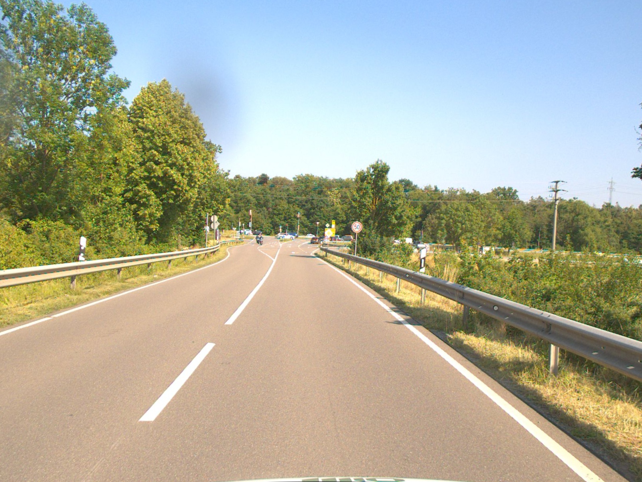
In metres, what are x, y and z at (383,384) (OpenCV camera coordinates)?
(0.66, 1.44, 6.81)

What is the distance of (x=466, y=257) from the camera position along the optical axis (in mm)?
26485

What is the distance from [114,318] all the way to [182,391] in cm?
593

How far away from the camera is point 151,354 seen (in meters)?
8.39

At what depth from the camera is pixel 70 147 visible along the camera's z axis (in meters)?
21.5

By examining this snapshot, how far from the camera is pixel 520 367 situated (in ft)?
25.4

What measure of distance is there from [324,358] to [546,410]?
10.1 ft

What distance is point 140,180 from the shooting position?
115 ft

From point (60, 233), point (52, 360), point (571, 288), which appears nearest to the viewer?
point (52, 360)

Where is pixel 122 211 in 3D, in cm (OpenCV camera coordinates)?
(-955, -132, 3107)

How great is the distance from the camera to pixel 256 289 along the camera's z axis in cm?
1876

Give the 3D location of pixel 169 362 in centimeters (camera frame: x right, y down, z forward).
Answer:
(-188, 143, 802)

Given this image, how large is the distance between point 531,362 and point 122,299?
1067 centimetres

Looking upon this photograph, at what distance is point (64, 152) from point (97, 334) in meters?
13.0

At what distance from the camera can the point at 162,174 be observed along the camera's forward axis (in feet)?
116

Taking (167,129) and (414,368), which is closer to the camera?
(414,368)

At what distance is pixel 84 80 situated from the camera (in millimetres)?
23334

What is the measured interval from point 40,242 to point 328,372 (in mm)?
17208

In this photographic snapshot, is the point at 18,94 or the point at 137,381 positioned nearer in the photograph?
the point at 137,381

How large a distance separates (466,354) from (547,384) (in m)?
1.98

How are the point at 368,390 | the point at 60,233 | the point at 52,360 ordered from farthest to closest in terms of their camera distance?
1. the point at 60,233
2. the point at 52,360
3. the point at 368,390

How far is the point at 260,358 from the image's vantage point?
325 inches

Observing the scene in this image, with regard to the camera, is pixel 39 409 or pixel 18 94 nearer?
pixel 39 409
